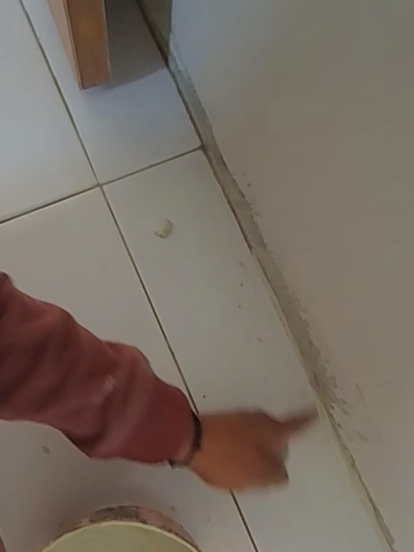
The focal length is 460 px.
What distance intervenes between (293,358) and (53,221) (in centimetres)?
28.7

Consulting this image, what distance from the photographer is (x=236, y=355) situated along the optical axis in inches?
18.50

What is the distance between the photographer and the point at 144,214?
0.500 m

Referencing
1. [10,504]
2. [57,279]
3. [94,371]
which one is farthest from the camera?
[57,279]

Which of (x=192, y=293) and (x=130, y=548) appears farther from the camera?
(x=192, y=293)

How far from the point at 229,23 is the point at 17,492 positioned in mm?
600

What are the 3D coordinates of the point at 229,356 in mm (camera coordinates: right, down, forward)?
(22, 83, 469)

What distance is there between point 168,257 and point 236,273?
2.84 inches

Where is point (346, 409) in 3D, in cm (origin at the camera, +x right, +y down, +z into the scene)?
(12.0, 11.9, 41.3)

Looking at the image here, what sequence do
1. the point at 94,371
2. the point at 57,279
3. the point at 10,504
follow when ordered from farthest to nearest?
the point at 57,279, the point at 10,504, the point at 94,371

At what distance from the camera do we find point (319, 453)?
0.435m

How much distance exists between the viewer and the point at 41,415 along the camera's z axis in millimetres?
297

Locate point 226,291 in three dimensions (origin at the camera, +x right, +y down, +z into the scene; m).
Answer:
(0.019, 0.018, 0.486)

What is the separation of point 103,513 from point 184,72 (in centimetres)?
45.3

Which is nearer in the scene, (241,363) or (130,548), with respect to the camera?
(130,548)

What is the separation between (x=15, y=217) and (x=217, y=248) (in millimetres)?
217

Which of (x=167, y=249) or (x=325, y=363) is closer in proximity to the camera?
(x=325, y=363)

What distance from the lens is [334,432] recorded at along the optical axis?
439 mm

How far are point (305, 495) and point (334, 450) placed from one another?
5.0 cm

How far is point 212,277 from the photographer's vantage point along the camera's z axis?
1.607ft

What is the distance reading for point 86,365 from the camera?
12.00 inches

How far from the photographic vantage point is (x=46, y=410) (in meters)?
0.294

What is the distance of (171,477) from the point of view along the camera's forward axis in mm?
419
